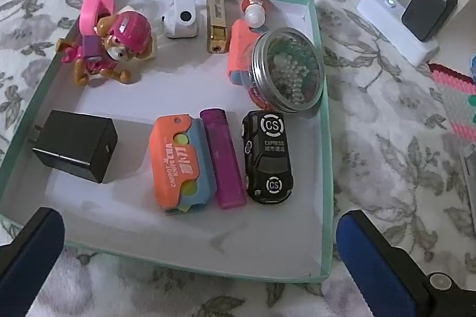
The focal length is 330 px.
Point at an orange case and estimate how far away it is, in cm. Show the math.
Position in the image: (178, 162)
Edges: (151, 166), (211, 159)
Size in the image = √((211 - 151)² + (166 - 159)²) = 60 px
Physical size ≈ 4.2 cm
Depth = focal length · physical size / size in the image = 330 · 4.2 / 60 = 23.1 cm
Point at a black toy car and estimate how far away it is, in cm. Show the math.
Position in the image: (266, 157)
Edges: (263, 110), (271, 204)
Size in the image = √((271 - 263)² + (204 - 110)²) = 94 px
Physical size ≈ 6.9 cm
Depth = focal length · physical size / size in the image = 330 · 6.9 / 94 = 24.2 cm
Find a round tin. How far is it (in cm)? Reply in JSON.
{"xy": [288, 69], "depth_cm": 25.7}
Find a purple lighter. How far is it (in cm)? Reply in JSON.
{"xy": [223, 159], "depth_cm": 23.9}
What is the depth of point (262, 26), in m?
0.31
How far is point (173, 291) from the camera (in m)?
0.20
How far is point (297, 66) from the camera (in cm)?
26.1
